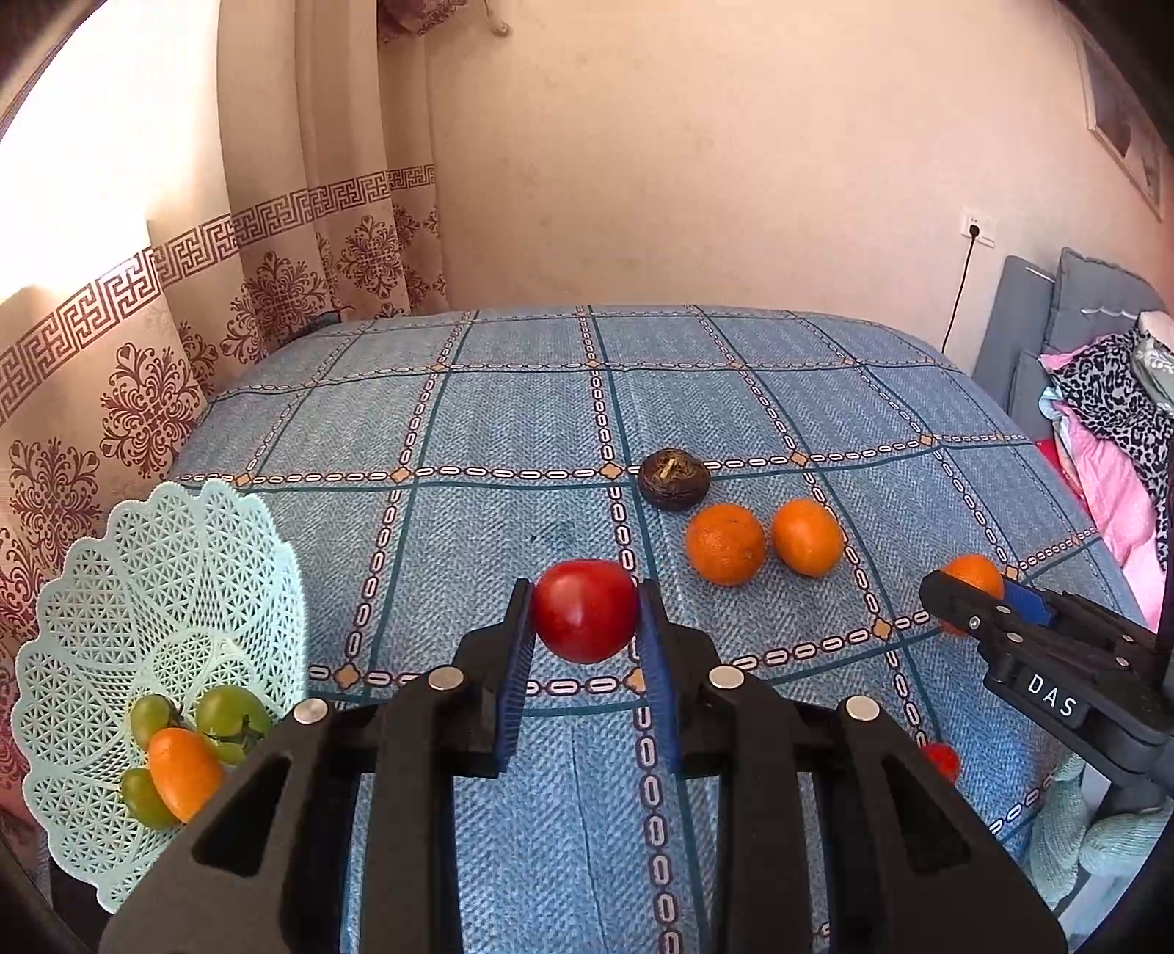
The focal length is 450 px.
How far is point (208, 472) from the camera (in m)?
0.254
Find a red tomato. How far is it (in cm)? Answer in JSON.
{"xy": [585, 601], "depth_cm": 10.7}
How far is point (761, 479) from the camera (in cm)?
26.2
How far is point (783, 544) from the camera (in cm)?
20.6
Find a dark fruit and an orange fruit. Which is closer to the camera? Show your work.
Dark fruit: pixel (674, 481), depth ≈ 23.5 cm
Orange fruit: pixel (723, 538), depth ≈ 19.4 cm
Comparison: 19.4 < 23.5
Answer: orange fruit
